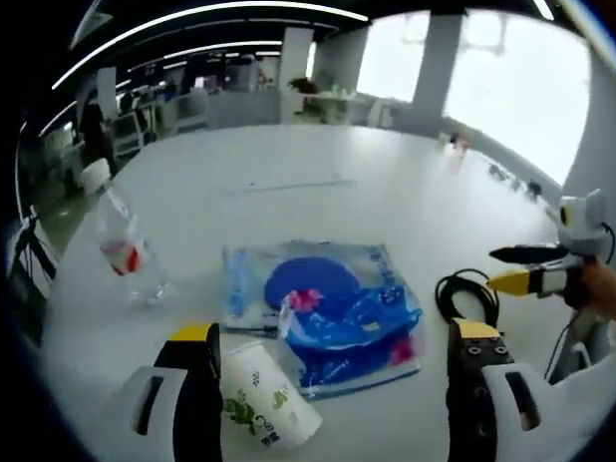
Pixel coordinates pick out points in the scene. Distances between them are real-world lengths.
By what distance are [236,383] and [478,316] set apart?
306 millimetres

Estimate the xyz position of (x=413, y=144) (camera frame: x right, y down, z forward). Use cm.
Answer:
(49.7, -42.3, 87.0)

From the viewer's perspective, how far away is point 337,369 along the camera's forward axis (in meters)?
0.165

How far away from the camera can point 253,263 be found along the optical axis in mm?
255

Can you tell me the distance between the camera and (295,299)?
0.670 ft

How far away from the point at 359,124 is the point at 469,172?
231.0cm

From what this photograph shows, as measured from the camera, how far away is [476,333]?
0.230ft

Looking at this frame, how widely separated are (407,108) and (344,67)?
2393mm

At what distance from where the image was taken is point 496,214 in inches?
17.49

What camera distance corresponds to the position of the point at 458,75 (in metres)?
1.537

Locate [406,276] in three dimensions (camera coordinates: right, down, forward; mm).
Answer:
(136, 64, 268)

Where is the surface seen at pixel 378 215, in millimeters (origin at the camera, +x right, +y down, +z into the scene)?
(130, -30, 377)

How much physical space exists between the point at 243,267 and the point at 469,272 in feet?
1.143

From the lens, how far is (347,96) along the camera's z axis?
2.783 meters

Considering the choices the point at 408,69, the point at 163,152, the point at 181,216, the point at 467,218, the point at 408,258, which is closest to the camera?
the point at 408,258

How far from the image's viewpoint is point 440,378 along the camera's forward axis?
0.154 metres

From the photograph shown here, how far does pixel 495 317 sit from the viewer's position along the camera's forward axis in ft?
0.634

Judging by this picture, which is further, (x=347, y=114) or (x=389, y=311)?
(x=347, y=114)

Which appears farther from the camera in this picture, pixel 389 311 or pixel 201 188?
pixel 201 188

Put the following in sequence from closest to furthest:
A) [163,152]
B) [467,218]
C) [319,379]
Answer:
1. [319,379]
2. [467,218]
3. [163,152]

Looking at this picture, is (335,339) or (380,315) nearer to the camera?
(335,339)

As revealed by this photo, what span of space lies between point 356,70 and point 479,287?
481.9 cm

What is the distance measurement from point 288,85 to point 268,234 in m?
3.568
